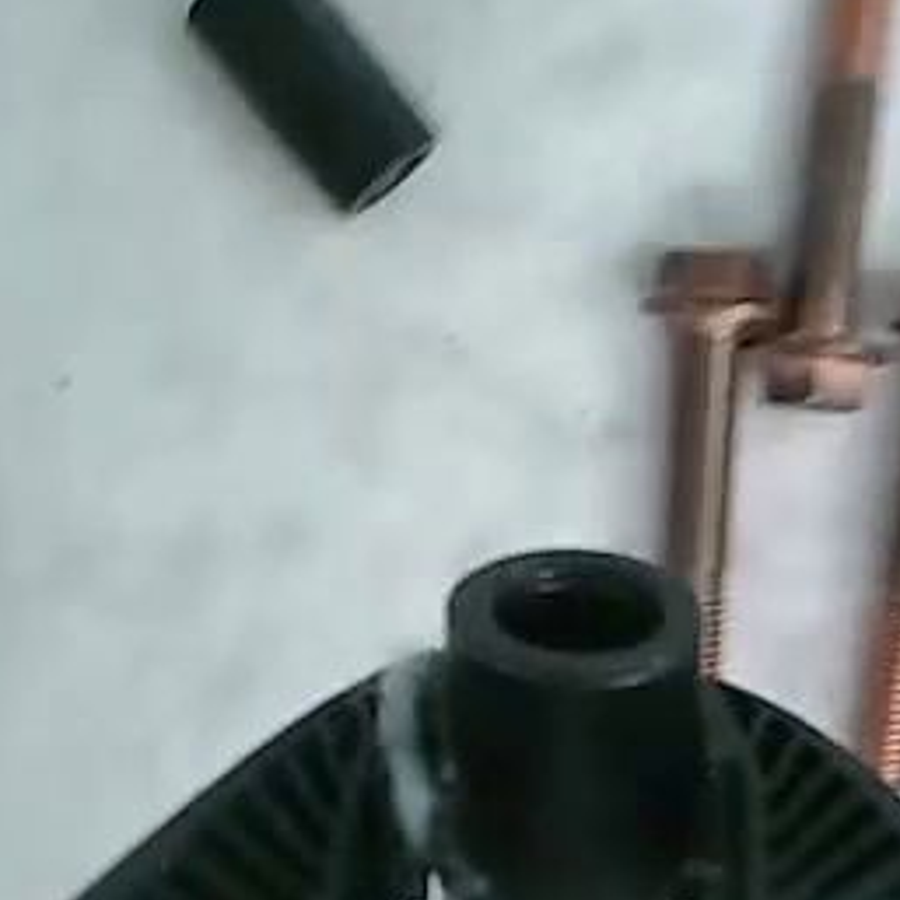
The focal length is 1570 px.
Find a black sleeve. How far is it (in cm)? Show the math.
Pixel: (576, 852)
Opposite edges: (401, 839), (711, 783)
Apparent span = √((711 − 401)² + (839 − 783)²) = 315 px
Physical span ≈ 2.3 cm
Distance = focal length × physical span / apparent span = 1570 × 2.3 / 315 = 11.5 cm
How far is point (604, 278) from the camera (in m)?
0.213
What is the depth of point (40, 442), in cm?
21.1
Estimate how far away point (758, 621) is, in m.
0.221
